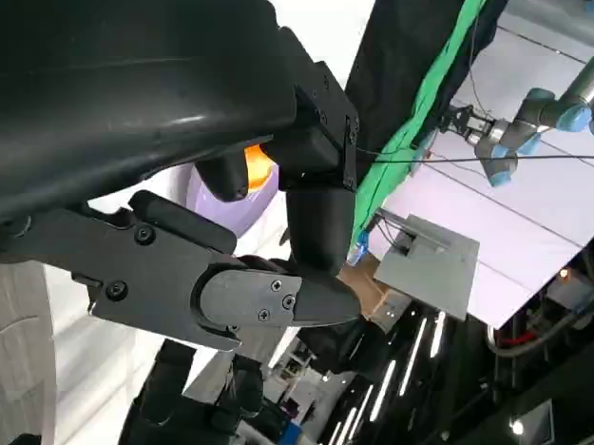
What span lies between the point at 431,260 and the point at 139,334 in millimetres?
1311

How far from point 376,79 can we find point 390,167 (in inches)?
9.66

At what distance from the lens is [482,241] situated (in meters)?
2.26

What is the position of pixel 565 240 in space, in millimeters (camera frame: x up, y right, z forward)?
(-99, 1501, 2052)

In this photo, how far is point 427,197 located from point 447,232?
2.255 ft

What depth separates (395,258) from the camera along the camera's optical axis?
4.935 ft

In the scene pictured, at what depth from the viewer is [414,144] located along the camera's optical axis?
46.86 inches

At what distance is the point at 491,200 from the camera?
7.018ft

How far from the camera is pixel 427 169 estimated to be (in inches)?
87.86

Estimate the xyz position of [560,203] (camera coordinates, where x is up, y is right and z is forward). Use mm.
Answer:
(101, 1428, 1991)

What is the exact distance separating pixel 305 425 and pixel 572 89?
19.824 ft

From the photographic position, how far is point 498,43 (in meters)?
1.92

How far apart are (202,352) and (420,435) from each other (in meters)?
4.98

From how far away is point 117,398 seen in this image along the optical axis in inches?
17.53

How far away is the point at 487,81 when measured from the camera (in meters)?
2.00

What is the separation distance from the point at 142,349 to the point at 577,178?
2.24 metres

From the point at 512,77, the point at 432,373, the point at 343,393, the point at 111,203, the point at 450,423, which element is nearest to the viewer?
the point at 111,203

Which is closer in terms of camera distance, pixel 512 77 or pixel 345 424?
pixel 512 77

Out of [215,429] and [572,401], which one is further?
[572,401]

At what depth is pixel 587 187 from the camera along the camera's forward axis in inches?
75.03

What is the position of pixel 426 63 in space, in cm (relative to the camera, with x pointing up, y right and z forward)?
(33.5, 27.1, 77.8)

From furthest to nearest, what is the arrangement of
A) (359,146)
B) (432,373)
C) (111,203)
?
1. (432,373)
2. (359,146)
3. (111,203)
